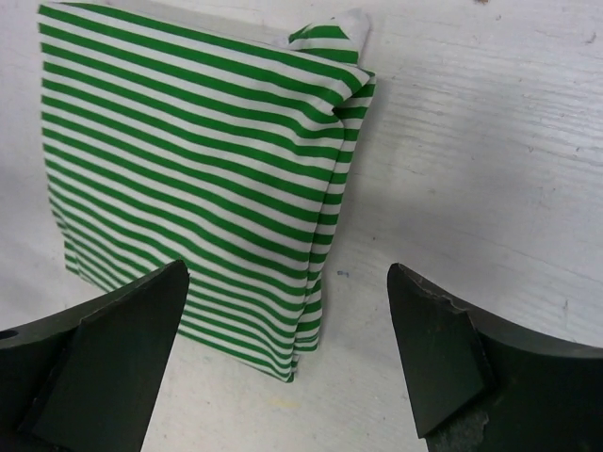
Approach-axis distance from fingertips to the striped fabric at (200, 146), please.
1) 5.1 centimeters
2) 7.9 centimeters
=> 2) 7.9 centimeters
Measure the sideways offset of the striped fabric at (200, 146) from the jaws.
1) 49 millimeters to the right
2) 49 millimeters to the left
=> 2) 49 millimeters to the left
